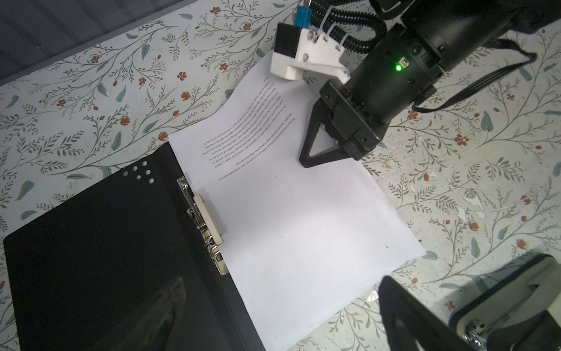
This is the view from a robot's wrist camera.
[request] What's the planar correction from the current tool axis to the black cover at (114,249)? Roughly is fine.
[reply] 229 millimetres left; 120 millimetres down.
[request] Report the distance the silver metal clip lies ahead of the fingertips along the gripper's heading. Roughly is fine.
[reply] 156 millimetres.
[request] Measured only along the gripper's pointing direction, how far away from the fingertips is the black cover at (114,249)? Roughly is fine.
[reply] 143 millimetres.
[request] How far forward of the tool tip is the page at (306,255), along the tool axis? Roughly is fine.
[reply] 126 millimetres.
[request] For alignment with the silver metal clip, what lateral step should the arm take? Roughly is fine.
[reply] 107 millimetres left.
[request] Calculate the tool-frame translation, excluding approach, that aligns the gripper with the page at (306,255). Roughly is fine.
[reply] 37 millimetres right; 115 millimetres down.
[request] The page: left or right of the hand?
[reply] Right.
